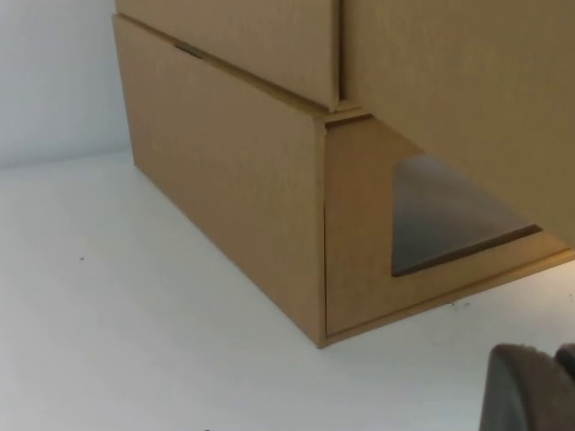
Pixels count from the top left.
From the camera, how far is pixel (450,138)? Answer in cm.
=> 25.9 centimetres
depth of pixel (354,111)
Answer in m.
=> 0.312 metres
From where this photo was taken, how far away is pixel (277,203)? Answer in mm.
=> 359 millimetres
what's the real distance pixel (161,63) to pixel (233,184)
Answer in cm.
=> 10.3 centimetres
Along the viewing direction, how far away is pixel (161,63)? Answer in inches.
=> 17.8 inches
